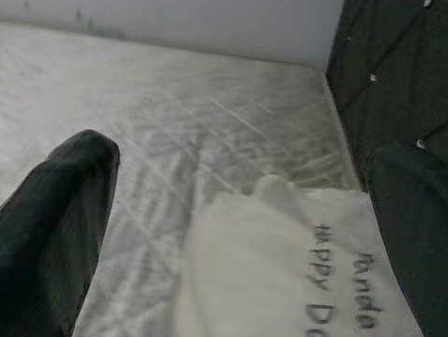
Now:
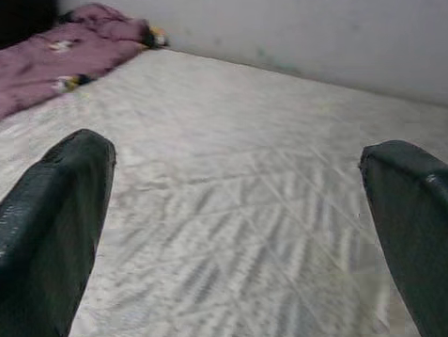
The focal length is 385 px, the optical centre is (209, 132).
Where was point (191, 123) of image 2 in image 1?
out of view
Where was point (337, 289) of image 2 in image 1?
hidden
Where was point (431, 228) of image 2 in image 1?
on the gripper
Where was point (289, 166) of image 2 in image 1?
hidden
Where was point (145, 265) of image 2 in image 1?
out of view
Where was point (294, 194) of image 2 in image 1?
hidden
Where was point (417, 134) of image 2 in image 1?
[228, 91]
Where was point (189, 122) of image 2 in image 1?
out of view
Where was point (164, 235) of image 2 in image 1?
out of view
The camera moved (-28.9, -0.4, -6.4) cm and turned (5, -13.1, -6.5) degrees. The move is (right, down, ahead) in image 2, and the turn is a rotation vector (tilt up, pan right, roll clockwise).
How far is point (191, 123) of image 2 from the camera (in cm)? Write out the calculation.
Same point in image 1: out of view, so can't triangulate
Depth by eye ≈ 104.8 cm
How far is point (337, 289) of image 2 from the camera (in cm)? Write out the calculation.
Same point in image 1: hidden, so can't triangulate
Depth by eye ≈ 60.6 cm
